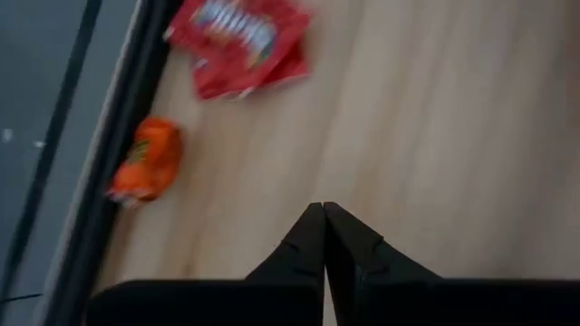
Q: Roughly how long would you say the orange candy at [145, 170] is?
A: About 2.4in.
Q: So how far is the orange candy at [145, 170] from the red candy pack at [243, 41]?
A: About 4.1in.
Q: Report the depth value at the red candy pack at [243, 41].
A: About 7.5in.
